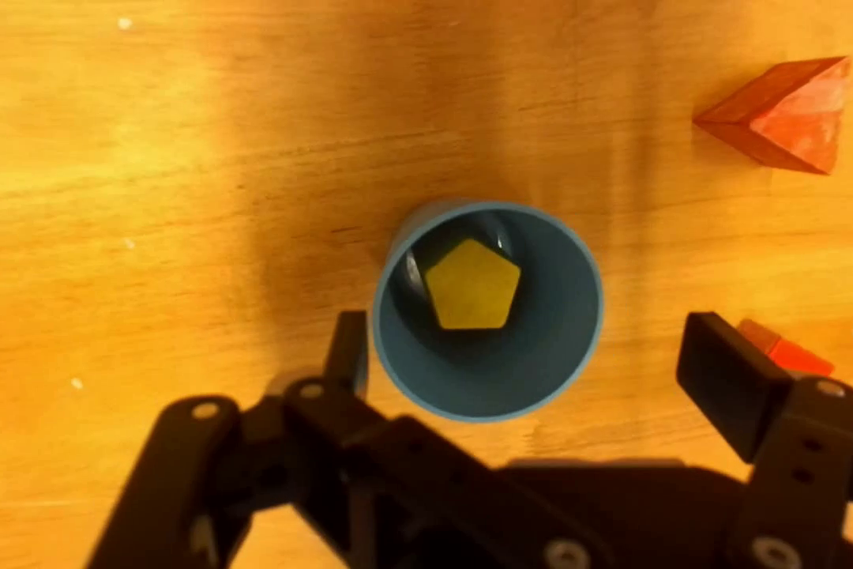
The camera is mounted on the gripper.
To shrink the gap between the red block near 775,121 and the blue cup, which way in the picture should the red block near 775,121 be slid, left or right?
left

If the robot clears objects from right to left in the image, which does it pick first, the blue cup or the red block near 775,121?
the red block

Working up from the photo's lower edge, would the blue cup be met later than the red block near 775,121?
no

